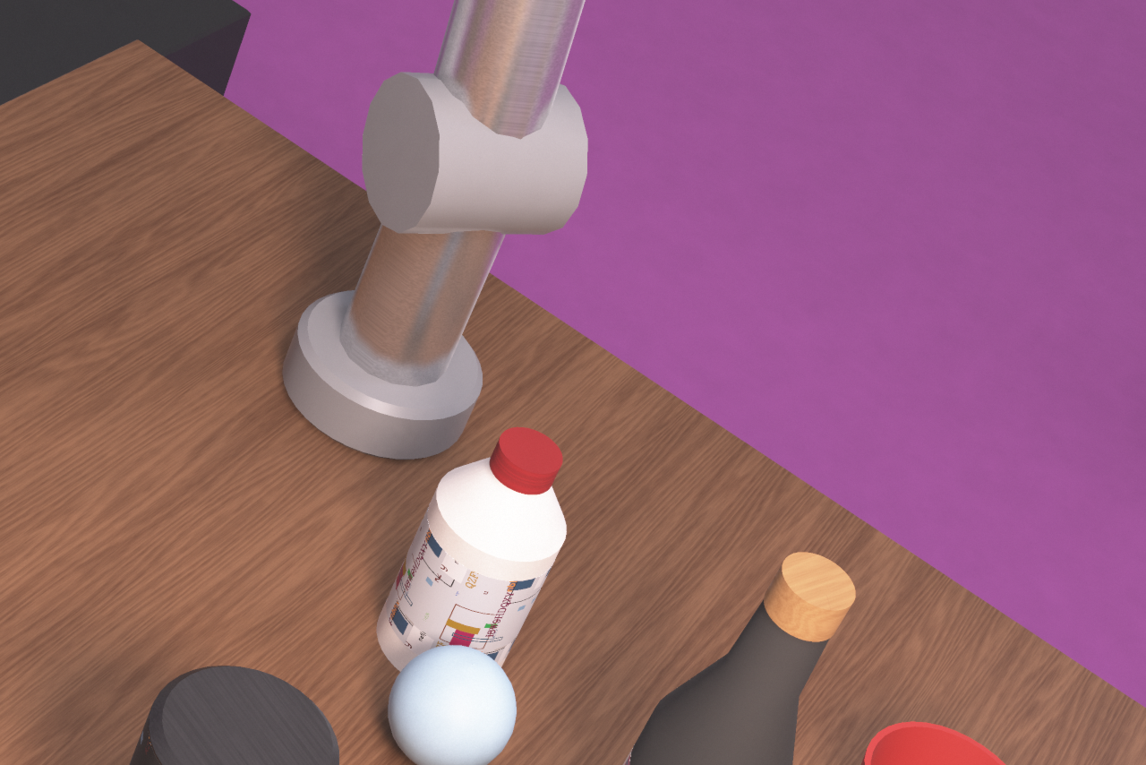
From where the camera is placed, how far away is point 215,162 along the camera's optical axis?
1400 millimetres

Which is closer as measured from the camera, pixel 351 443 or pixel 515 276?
pixel 351 443

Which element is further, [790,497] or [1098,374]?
[1098,374]

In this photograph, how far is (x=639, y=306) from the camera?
3132 millimetres

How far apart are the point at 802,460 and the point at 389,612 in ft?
6.224

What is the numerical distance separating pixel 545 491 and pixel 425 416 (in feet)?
0.522

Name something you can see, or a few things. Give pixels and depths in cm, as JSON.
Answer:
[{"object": "bottle", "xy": [478, 554], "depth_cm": 109.4}]

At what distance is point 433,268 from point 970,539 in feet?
6.243

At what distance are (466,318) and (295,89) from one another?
6.676ft

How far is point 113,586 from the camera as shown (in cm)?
111.9

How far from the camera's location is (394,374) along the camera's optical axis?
1.244m

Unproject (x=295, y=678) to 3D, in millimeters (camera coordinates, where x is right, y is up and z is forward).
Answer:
(-125, -133, 1117)

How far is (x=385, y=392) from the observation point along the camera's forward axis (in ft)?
4.067

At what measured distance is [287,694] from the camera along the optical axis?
0.952 metres

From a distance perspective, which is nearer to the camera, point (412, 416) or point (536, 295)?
point (412, 416)

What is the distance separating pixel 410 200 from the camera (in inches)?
46.00

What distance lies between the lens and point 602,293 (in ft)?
10.254

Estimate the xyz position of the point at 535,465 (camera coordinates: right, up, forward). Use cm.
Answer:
(-1.6, -3.6, 108.9)
